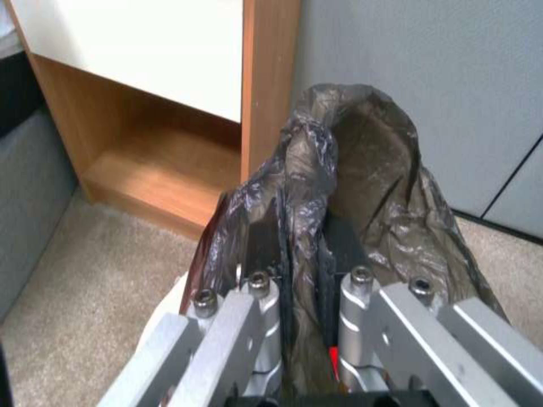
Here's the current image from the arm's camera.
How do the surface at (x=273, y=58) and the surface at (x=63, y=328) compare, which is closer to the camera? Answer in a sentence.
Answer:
From the camera's viewpoint, the closer of the surface at (x=273, y=58) and the surface at (x=63, y=328) is the surface at (x=273, y=58).
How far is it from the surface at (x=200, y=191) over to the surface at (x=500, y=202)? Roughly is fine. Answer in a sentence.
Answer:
The distance from the surface at (x=200, y=191) to the surface at (x=500, y=202) is 744 mm.
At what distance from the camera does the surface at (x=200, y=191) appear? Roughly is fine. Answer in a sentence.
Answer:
The range from the camera to the surface at (x=200, y=191) is 643 mm.
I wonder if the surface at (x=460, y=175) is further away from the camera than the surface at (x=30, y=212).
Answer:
Yes.
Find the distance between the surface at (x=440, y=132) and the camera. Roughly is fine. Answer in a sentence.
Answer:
The camera is separated from the surface at (x=440, y=132) by 652 mm.
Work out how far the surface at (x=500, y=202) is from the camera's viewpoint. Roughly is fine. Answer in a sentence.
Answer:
In this image, the depth of the surface at (x=500, y=202) is roughly 700 mm.
